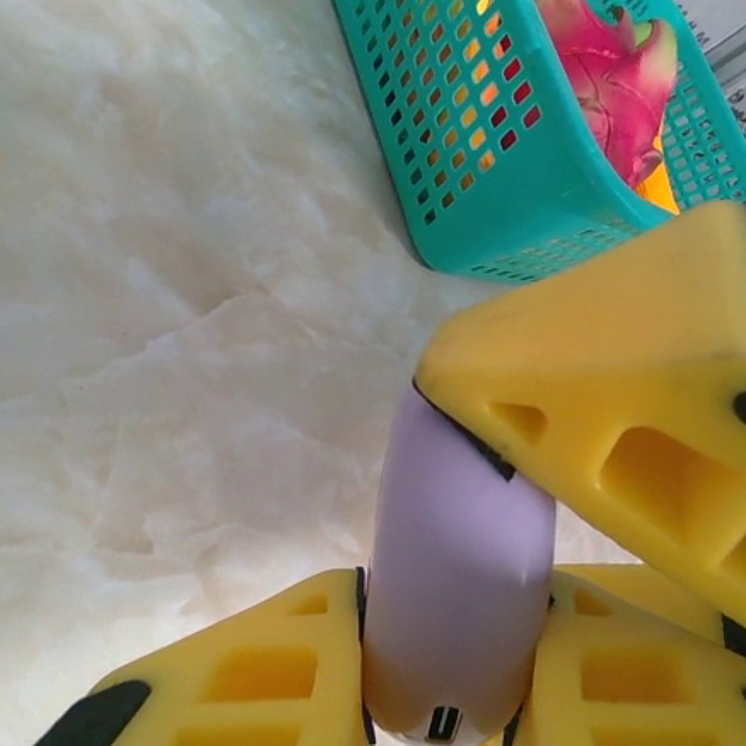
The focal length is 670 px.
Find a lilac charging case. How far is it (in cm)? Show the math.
Position in the image: (454, 550)
Endpoints: (373, 560), (549, 582)
Span in the image = √((549 - 373)² + (582 - 560)²) = 177 px
Real span ≈ 1.9 cm
Distance from the camera = focal length × real span / span in the image = 670 × 1.9 / 177 = 7.2 cm
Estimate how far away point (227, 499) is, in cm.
19.2
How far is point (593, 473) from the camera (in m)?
0.065
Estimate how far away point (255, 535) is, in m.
0.194
